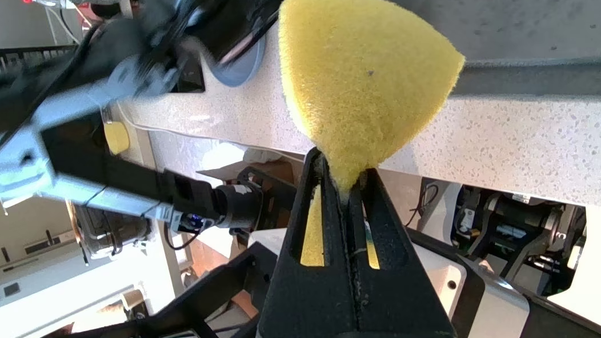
Q1. The spot at [560, 230] — depth?
A1. 106.1 centimetres

Q2. closest to cam between the spot at [575, 105] and the spot at [276, 206]?
A2. the spot at [575, 105]

Q3. When you look at this picture and think about how far things are from the camera, which would you say is nearer, the spot at [172, 128] or the spot at [499, 325]?
A3. the spot at [499, 325]

